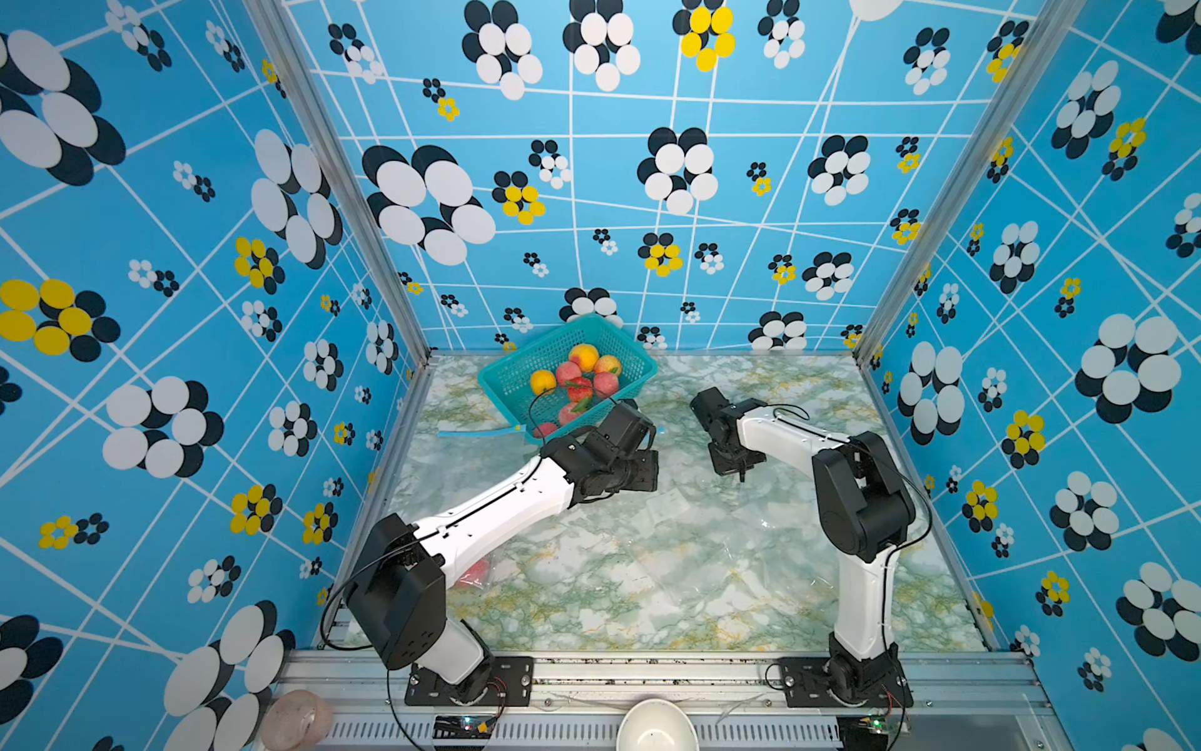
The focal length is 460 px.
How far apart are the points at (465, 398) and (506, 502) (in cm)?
68.1
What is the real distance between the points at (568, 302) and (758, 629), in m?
0.82
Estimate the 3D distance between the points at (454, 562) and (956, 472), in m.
0.98
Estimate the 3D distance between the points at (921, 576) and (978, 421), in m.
0.31
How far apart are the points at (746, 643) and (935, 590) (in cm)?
37.4
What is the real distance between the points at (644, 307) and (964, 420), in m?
0.73
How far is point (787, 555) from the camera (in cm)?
88.6
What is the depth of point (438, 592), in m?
0.42
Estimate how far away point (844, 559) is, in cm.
56.0
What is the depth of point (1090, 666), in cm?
67.3
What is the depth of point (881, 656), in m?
0.64
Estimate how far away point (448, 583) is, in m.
0.45
